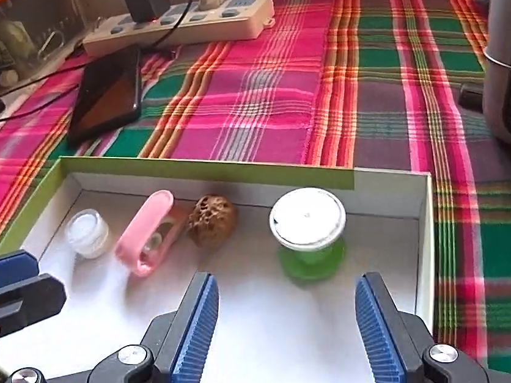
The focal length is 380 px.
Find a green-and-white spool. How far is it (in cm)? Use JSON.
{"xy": [308, 220], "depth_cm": 16.7}
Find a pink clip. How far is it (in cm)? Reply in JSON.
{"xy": [155, 228], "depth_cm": 19.1}
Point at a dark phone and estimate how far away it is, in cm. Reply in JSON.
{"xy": [107, 101], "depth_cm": 32.2}
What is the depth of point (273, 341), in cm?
16.4
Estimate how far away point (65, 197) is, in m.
0.239
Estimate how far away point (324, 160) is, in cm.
23.6
